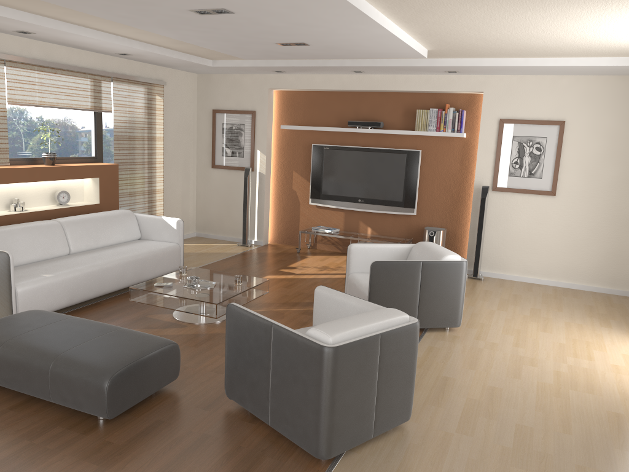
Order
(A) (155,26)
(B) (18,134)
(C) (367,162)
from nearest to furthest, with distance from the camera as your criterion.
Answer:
1. (A) (155,26)
2. (B) (18,134)
3. (C) (367,162)

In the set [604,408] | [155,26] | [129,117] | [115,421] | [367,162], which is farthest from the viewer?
[367,162]

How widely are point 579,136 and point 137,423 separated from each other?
5705 mm

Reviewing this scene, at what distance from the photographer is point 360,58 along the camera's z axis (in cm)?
585

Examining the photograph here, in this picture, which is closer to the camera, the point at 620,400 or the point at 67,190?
the point at 620,400

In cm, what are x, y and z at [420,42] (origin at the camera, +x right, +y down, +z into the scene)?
(101, -184, 518)

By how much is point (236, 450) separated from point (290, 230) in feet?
18.2

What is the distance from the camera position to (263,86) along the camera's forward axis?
310 inches

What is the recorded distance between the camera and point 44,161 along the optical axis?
604 centimetres

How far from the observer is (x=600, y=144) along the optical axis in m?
6.30

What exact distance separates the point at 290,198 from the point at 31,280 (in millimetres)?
4343

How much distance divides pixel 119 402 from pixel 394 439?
1568 millimetres

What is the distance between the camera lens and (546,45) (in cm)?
498

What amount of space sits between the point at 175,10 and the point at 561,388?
3.87 metres

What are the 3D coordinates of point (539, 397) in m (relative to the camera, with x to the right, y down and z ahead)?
(1.53, 1.10, 3.70)

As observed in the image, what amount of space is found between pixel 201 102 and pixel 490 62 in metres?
4.38

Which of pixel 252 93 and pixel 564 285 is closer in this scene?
pixel 564 285

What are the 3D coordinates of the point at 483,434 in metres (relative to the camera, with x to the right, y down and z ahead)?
(0.99, 1.16, 3.20)

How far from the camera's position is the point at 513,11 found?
380 centimetres

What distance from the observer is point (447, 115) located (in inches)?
276

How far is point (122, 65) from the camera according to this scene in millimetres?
6859

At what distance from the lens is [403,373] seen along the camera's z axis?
3.08 m

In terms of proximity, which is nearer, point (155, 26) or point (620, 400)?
point (620, 400)
